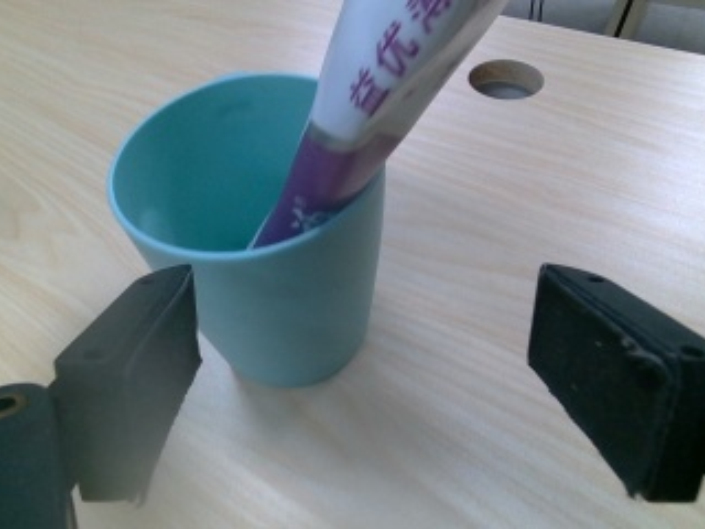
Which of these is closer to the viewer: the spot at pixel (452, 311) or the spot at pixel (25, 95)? the spot at pixel (452, 311)
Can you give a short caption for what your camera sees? Toothpaste tube in a teal cup
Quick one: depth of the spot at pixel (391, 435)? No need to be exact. 19 centimeters
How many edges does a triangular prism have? Nine
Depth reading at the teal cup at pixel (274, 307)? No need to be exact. 15 centimeters
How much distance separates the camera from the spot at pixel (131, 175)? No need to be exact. 15 centimeters
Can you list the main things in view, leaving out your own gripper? Cup, white and purple tube, wooden table with a round hole
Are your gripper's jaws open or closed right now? My gripper's jaws are open, with a wide gap between them.
